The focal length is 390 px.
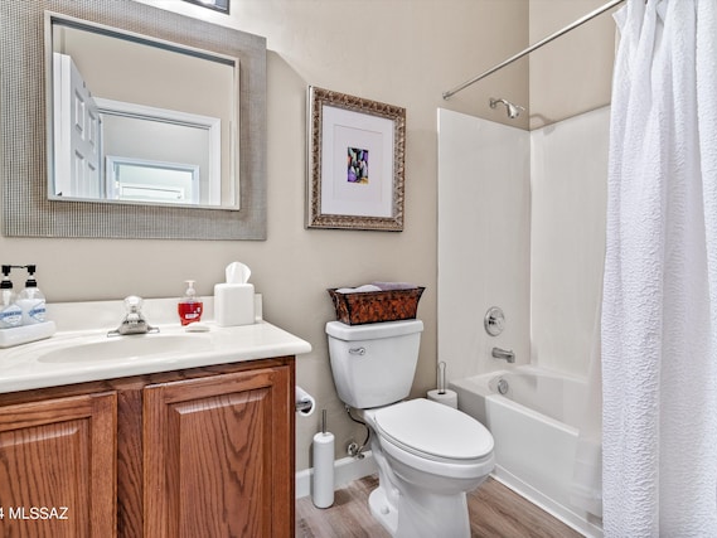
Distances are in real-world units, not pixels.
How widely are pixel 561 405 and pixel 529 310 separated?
57 centimetres

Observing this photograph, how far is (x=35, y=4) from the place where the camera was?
121 cm

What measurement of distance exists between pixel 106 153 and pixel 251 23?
0.76 meters

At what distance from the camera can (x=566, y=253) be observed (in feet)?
7.20

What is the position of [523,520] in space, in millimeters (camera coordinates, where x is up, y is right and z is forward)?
(-1010, 662, 1550)

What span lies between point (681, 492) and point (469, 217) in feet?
4.70

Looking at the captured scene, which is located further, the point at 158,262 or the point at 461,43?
the point at 461,43

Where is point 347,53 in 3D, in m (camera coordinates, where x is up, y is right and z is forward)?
(0.98, -0.05, 1.77)

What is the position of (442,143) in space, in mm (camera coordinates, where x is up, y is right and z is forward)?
(666, 447, 2047)

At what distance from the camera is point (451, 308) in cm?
208

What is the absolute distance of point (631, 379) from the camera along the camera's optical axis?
1.08 meters

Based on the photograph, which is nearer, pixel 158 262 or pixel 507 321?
pixel 158 262

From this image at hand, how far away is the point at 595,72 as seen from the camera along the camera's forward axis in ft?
6.77

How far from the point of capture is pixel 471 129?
2143 millimetres

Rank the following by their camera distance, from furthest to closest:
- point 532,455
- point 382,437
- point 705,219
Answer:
point 532,455 > point 382,437 > point 705,219

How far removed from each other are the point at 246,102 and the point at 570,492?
6.42ft

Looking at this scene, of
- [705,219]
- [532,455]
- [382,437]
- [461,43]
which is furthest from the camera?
[461,43]

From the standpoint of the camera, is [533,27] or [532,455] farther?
[533,27]

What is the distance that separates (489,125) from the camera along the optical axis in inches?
87.2

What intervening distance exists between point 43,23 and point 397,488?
199 centimetres

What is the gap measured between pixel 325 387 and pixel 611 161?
1392 mm

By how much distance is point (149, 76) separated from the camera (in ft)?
4.58

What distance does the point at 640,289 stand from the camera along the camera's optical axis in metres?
1.08
